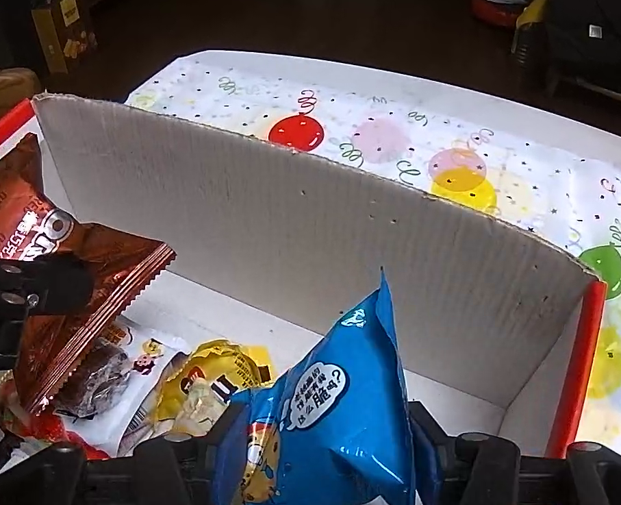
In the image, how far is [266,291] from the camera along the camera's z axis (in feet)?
0.845

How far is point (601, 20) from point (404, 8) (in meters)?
1.065

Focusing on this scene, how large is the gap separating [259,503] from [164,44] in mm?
2182

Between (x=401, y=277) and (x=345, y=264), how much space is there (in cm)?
2.5

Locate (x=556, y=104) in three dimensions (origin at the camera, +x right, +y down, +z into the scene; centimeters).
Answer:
(87.9, -54.7, 164.7)

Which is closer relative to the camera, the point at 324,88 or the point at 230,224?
the point at 230,224

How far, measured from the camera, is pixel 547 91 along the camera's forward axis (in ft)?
5.549

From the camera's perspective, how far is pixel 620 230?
0.309 meters

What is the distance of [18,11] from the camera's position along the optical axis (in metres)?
1.641

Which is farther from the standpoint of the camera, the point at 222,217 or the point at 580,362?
the point at 222,217

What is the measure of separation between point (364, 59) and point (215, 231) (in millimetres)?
1779

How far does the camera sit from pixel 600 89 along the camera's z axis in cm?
153.9

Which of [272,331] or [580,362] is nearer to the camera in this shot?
[580,362]

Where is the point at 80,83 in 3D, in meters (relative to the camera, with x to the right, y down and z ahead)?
(-0.913, -0.682, 1.825)

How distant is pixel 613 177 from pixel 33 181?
14.94 inches

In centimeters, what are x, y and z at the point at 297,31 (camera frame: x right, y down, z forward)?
(-5.8, -92.6, 201.6)

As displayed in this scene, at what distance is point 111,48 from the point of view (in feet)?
6.592

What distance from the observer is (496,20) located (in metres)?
2.015

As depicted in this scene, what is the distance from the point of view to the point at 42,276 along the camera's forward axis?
0.144 metres

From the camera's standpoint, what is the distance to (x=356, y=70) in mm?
436

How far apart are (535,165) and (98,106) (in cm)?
29.5

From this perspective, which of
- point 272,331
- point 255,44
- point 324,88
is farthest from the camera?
point 255,44

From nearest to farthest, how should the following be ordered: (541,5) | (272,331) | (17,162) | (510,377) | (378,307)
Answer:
(378,307) → (17,162) → (510,377) → (272,331) → (541,5)
